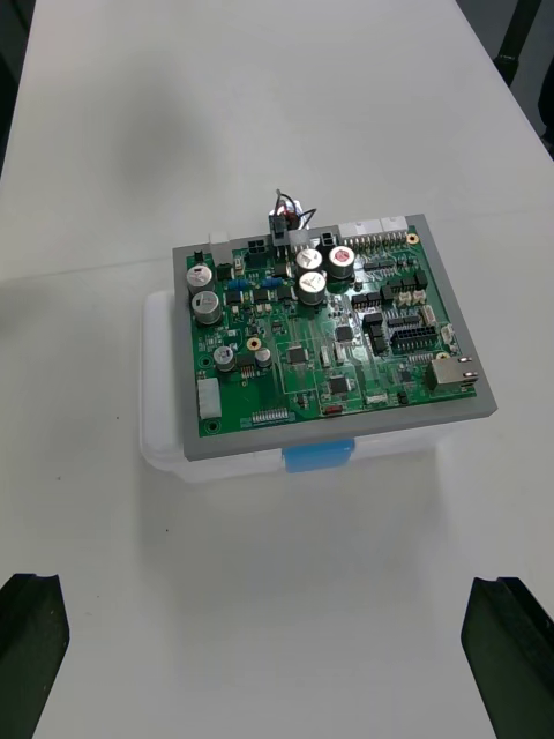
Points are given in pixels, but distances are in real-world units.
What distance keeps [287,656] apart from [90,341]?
0.345 metres

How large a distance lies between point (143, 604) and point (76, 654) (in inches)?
2.27

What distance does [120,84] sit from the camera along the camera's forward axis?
2.248 ft

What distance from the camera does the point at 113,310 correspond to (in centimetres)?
48.9

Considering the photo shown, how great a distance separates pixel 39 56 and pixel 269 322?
0.748 meters

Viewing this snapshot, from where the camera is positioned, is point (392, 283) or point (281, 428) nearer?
point (281, 428)

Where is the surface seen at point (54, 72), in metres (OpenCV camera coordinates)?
(-0.343, -0.475, 0.712)

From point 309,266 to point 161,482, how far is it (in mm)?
233

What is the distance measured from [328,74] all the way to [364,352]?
1.872 ft

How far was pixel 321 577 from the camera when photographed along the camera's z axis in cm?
36.5

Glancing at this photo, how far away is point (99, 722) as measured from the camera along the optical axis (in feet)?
1.055

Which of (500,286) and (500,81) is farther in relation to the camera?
(500,81)

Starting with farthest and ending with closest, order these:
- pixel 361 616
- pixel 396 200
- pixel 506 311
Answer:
pixel 396 200 → pixel 506 311 → pixel 361 616

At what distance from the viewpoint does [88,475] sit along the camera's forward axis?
0.406 metres

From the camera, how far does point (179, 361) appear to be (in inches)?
11.86

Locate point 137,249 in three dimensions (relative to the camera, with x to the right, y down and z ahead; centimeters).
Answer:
(-15.4, -14.1, 52.7)

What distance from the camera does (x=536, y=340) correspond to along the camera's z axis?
44.8 cm

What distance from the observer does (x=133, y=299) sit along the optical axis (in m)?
0.494

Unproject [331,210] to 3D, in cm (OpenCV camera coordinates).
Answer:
(7.3, -19.1, 54.1)

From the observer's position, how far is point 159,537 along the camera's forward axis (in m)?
0.386

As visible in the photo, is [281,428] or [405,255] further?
[405,255]

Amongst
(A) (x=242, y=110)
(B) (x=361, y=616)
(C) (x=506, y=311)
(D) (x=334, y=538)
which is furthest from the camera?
(A) (x=242, y=110)

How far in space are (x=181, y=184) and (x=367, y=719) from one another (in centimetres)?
58.0
